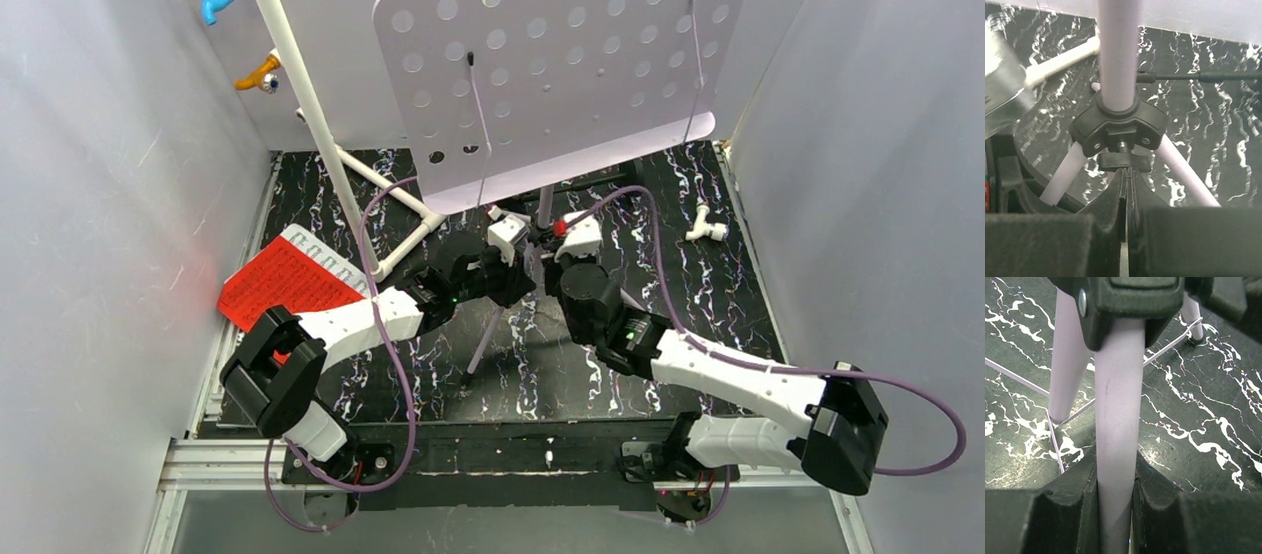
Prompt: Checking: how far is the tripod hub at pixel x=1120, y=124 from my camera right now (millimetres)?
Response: about 148 millimeters

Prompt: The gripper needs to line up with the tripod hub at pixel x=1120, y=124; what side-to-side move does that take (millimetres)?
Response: right 2 millimeters

